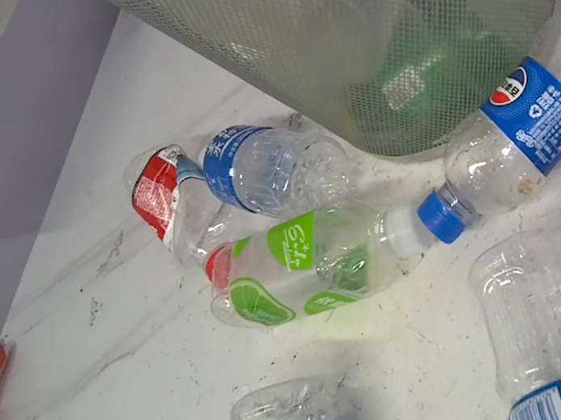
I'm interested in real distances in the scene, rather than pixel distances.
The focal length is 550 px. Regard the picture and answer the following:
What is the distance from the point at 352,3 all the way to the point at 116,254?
44.9 centimetres

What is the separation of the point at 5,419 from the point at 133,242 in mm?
208

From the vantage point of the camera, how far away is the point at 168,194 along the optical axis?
0.544m

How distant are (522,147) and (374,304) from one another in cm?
15.7

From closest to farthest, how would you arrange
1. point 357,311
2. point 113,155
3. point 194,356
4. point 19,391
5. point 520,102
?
point 520,102 < point 357,311 < point 194,356 < point 19,391 < point 113,155

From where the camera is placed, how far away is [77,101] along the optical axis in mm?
866

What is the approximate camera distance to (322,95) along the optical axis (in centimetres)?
33.6

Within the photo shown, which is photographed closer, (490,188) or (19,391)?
(490,188)

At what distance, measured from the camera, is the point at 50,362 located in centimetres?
66.4

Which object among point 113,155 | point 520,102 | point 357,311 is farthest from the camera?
point 113,155

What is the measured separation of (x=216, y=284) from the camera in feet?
1.397

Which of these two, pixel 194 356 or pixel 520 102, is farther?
pixel 194 356

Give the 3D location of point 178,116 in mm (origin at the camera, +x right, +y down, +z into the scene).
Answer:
(-103, -99, 663)

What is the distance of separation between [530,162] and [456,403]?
14.3 centimetres

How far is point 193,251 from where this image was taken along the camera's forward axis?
0.504 meters

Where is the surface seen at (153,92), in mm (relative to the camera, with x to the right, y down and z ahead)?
(-140, -134, 725)

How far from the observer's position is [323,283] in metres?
0.363

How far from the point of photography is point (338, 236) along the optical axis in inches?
13.99

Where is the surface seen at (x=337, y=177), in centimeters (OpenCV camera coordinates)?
(4.5, -2.3, 42.8)

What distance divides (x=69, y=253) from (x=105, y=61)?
274 millimetres

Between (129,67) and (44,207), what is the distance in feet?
0.645

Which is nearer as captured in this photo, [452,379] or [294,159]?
[452,379]

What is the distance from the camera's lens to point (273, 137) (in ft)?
1.483
